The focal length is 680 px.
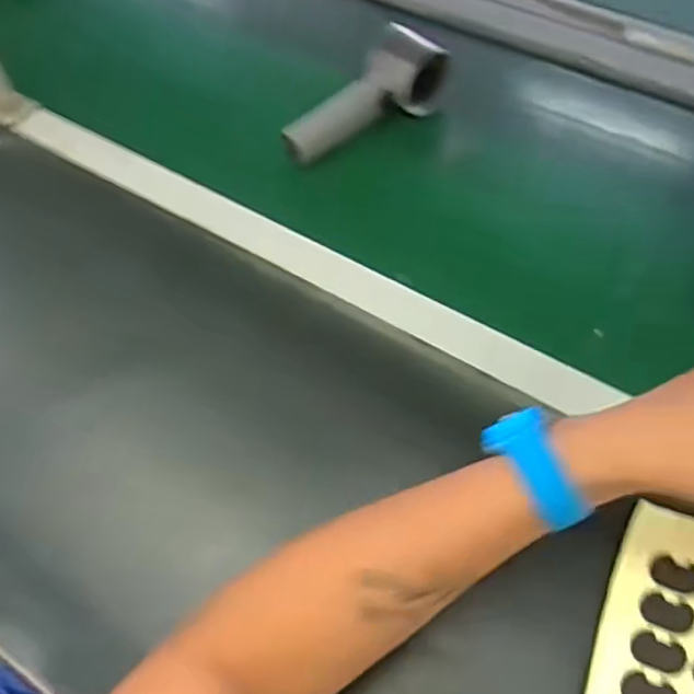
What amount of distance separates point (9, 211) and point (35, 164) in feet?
0.148

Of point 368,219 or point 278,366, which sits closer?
point 278,366

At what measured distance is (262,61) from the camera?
0.801 meters

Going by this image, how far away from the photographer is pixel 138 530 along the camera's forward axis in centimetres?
54.7

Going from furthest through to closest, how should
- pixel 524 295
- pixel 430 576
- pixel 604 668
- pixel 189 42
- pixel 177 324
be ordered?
pixel 189 42 → pixel 524 295 → pixel 177 324 → pixel 604 668 → pixel 430 576

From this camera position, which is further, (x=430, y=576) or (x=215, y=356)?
(x=215, y=356)

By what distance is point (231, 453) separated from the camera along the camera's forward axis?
57.2 centimetres

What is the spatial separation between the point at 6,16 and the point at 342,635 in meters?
0.799

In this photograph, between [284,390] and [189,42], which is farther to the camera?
[189,42]

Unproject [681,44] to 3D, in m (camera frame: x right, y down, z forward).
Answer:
(0.310, -0.280, 0.627)

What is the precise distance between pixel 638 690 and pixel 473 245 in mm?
384

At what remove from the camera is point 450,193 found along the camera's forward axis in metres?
0.619

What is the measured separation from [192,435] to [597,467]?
362 mm

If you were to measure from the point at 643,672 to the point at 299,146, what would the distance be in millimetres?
435

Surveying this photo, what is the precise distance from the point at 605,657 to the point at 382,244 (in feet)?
1.392

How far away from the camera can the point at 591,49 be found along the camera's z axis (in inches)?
24.94

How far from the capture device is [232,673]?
0.913 feet

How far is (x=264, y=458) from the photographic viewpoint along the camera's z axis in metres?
0.575

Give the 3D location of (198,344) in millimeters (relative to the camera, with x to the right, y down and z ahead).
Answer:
(-122, -2, 558)

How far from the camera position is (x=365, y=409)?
566 millimetres

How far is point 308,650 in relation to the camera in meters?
0.292

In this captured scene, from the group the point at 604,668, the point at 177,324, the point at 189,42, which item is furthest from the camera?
the point at 189,42

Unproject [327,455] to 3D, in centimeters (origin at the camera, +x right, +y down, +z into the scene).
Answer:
(-1.6, 9.2, 57.2)
